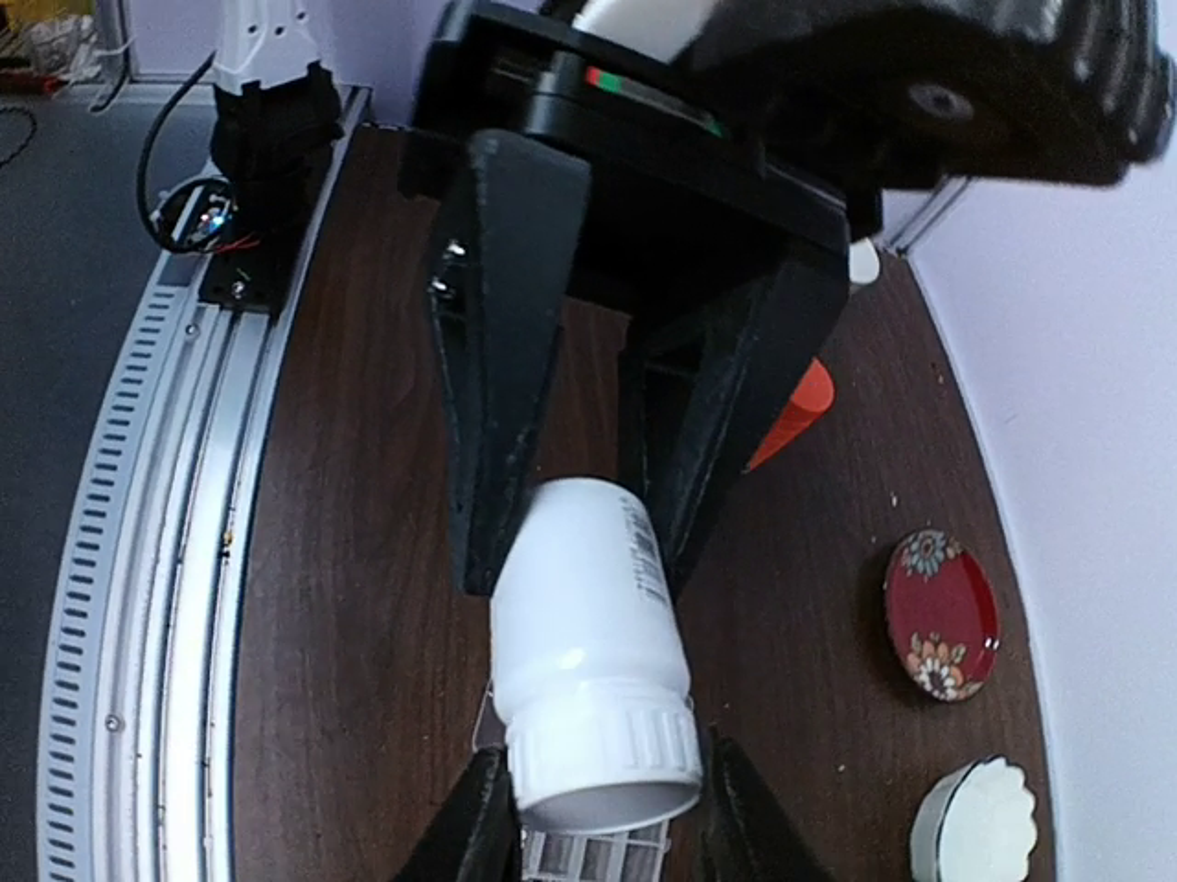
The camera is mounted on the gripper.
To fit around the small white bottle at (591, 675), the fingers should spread three centimetres.
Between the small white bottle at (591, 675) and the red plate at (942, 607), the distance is fifty-two centimetres.
